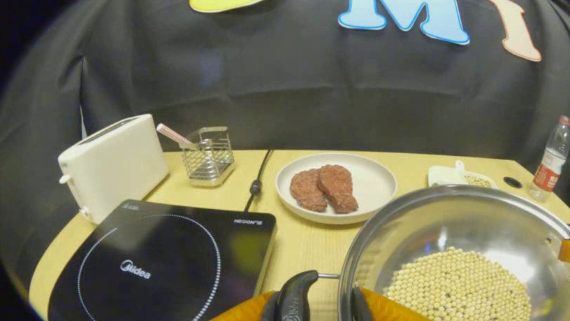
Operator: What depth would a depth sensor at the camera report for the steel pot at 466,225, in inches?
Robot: 7.5 inches
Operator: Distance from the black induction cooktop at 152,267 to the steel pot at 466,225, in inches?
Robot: 14.8 inches
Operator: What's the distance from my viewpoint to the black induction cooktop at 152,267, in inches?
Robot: 7.6 inches
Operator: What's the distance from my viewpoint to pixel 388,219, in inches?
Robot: 7.3 inches
